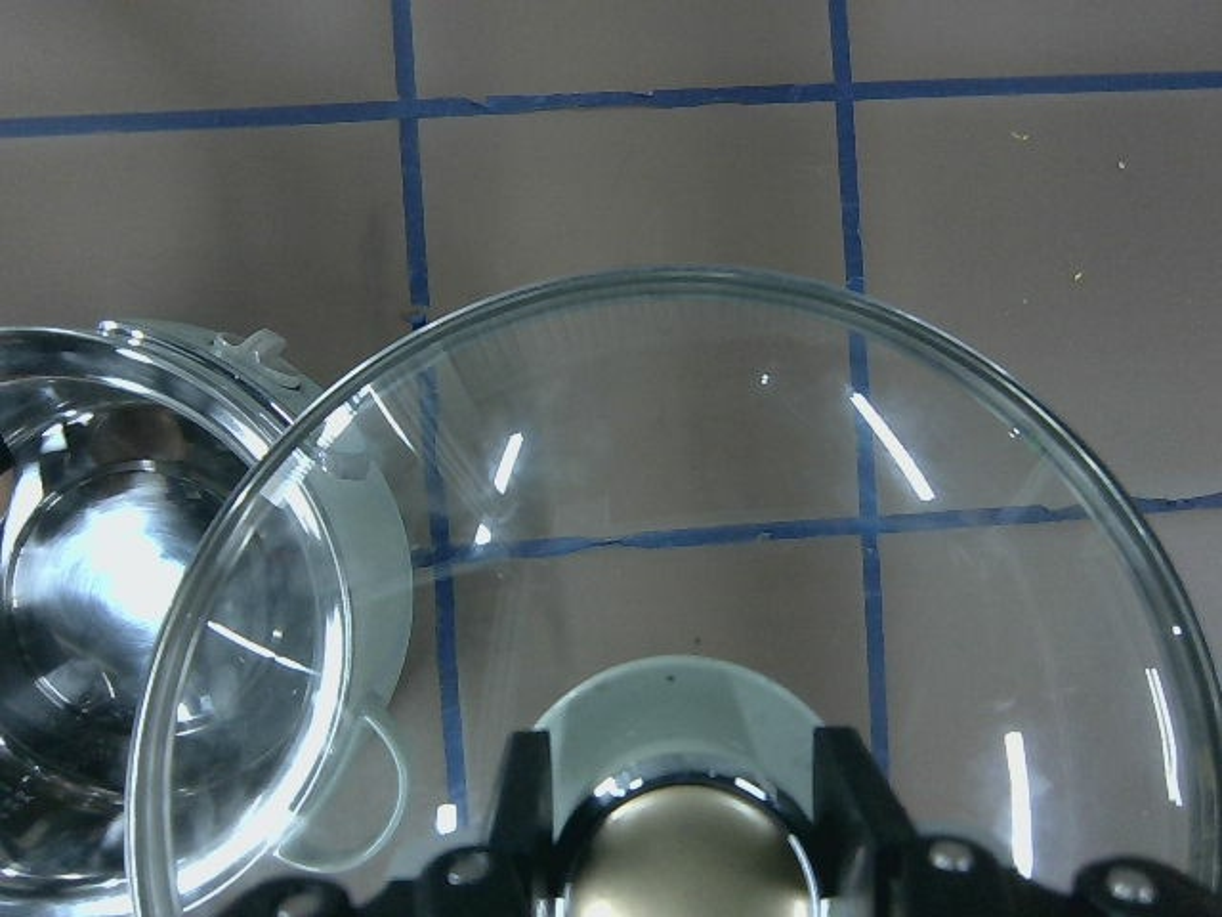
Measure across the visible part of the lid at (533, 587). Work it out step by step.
True span ~ 23.2 cm
Opposite edges: (179, 598), (1169, 569)
Span in pixels = sqrt((1169 - 179)**2 + (598 - 569)**2) = 990 px
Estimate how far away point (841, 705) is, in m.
0.49
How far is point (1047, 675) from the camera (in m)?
0.48
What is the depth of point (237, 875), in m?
0.33
